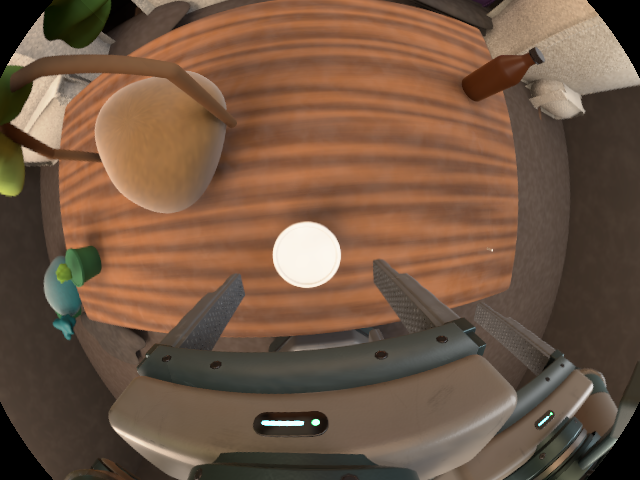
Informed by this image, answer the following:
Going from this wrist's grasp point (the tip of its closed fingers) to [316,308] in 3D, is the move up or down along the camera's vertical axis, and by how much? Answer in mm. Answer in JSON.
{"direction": "down", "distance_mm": 98}

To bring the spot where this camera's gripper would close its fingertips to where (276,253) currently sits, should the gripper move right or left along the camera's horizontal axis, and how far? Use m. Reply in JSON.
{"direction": "left", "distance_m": 0.047}

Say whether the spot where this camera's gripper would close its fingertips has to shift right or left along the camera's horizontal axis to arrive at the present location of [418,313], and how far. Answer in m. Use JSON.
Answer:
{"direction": "right", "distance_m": 0.068}

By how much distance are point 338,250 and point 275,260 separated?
88 mm

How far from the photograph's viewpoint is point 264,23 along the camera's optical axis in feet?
0.938

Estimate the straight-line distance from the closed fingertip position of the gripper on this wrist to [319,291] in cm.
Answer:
21.2

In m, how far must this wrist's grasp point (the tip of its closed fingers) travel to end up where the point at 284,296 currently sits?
0.222

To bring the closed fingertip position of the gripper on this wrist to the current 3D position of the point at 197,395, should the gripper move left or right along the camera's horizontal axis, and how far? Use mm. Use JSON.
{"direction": "left", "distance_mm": 25}

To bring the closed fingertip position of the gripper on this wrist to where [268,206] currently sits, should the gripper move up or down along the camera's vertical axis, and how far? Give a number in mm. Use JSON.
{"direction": "up", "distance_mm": 97}

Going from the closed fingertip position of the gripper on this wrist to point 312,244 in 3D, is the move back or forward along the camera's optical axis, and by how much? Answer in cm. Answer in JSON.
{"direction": "forward", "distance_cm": 8.9}

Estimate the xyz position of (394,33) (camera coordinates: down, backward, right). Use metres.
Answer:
(-0.455, -0.300, 0.164)

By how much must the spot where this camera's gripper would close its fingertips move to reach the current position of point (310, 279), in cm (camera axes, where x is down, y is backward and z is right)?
(1.9, -9.9, -0.1)

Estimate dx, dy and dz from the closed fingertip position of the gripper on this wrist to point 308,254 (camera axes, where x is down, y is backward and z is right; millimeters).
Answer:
(-18, -91, -3)

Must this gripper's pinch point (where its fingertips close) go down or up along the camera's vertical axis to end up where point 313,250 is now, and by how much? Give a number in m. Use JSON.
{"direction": "up", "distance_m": 0.023}

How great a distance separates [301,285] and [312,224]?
8.9cm

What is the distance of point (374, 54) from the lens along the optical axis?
1.031ft

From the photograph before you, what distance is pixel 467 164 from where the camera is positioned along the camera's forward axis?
0.367m

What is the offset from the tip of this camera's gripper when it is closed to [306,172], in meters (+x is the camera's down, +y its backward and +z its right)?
(-0.154, -0.157, -0.011)

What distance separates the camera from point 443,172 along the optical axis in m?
0.370

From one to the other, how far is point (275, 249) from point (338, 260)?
0.088 m
